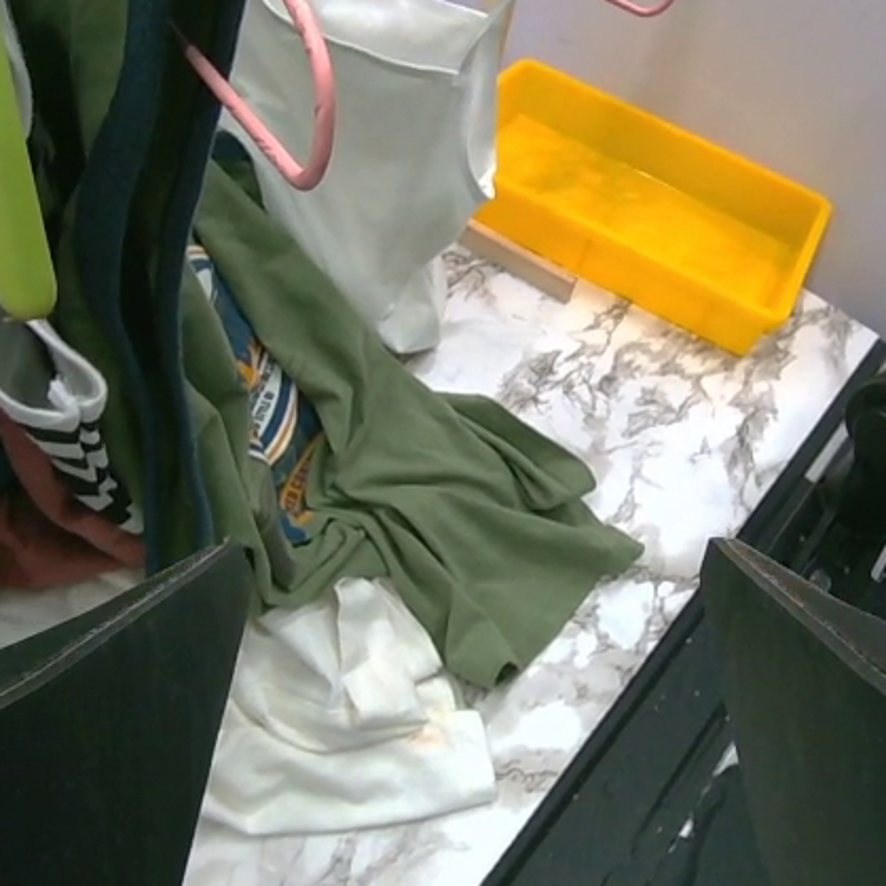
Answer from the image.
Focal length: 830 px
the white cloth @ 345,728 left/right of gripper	Left.
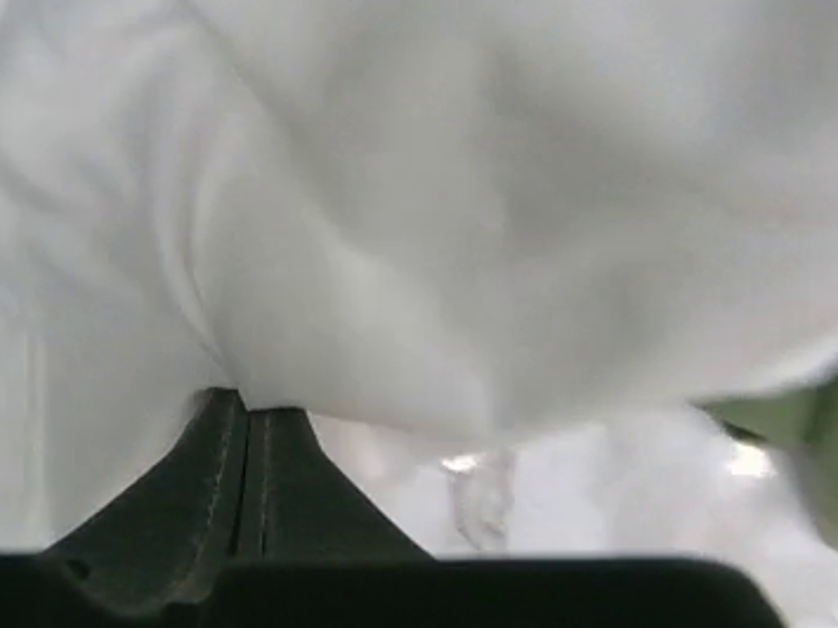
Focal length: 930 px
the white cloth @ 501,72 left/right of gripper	Right.
